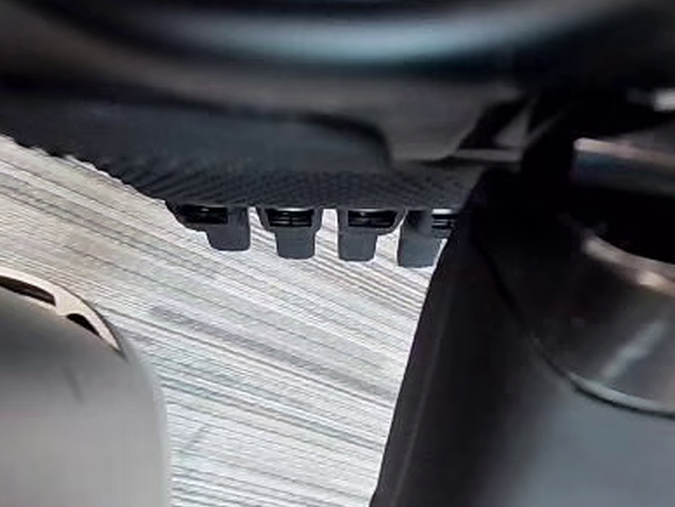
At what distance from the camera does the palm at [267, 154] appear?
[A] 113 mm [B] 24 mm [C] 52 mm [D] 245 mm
C
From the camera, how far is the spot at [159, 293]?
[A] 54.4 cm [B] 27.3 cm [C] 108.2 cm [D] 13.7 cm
A
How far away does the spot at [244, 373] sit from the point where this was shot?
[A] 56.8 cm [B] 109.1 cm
A
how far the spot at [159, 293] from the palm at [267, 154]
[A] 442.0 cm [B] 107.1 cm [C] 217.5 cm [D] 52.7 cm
D
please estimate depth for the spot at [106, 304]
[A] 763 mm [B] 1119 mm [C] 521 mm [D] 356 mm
C
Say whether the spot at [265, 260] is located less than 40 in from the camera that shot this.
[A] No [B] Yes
B
